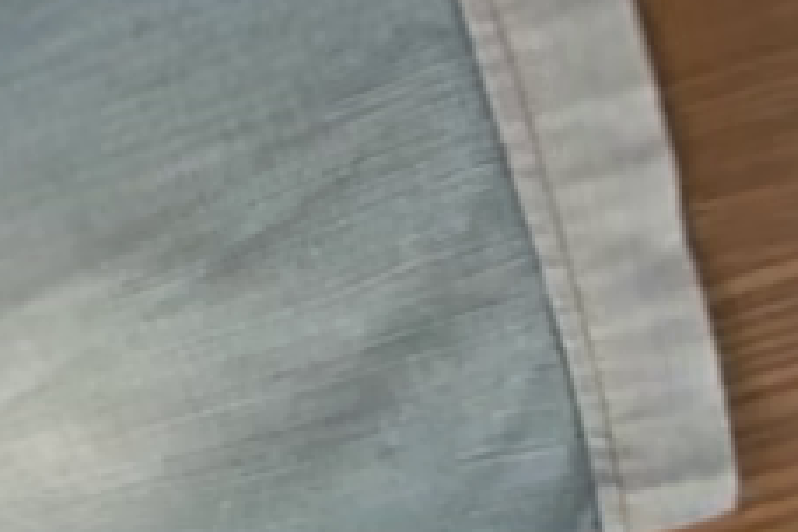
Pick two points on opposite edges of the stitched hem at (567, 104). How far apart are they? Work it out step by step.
Actual size ≈ 3.5 cm
Opposite edges: (497, 125), (651, 80)
Size in pixels = √((651 − 497)² + (125 − 80)²) = 160 px
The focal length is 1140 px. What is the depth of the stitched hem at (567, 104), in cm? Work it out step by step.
Distance = focal length × actual size ÷ size in pixels = 1140 × 3.5 ÷ 160 = 24.9 cm
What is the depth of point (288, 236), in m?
0.267
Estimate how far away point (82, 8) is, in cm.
25.3
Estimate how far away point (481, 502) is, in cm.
28.5
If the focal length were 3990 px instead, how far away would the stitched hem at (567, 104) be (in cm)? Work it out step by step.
Distance = focal length × actual size ÷ size in pixels = 3990 × 3.5 ÷ 160 = 87.3 cm
